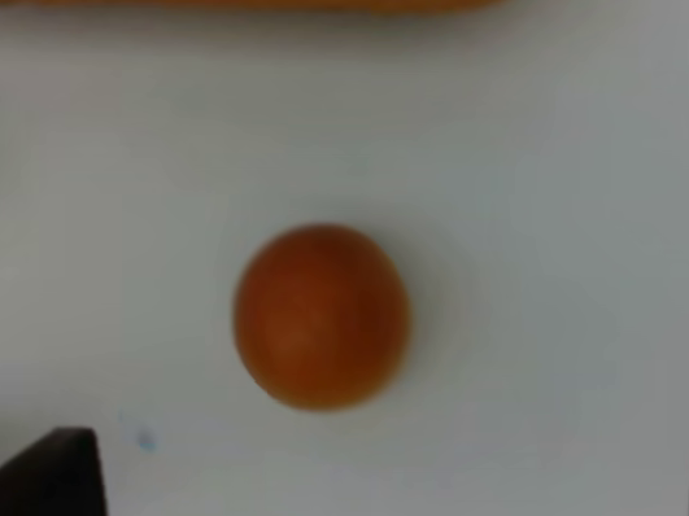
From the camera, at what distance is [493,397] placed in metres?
0.304

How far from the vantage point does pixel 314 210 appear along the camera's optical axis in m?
0.321

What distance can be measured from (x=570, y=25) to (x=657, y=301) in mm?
121

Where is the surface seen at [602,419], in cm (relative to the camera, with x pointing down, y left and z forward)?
(6.2, -10.0, 30.0)

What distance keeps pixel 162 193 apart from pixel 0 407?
4.13 inches

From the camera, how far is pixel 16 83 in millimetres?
338

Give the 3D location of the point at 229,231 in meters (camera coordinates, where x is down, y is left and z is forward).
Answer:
(-0.011, 0.047, 0.322)

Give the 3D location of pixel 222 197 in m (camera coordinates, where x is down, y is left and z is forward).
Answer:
(-0.025, 0.050, 0.324)

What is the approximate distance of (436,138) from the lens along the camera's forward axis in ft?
1.063

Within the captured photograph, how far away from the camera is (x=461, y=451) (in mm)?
301

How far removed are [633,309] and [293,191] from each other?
14.4 centimetres

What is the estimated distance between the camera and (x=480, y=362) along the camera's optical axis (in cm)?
30.7

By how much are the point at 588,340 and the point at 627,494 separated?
5.9 cm

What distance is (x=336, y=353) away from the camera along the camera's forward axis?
264 mm

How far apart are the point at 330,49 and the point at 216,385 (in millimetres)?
147

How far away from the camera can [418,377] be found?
1.006 ft

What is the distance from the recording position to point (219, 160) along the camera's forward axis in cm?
32.7

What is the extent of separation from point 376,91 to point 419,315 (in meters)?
0.096
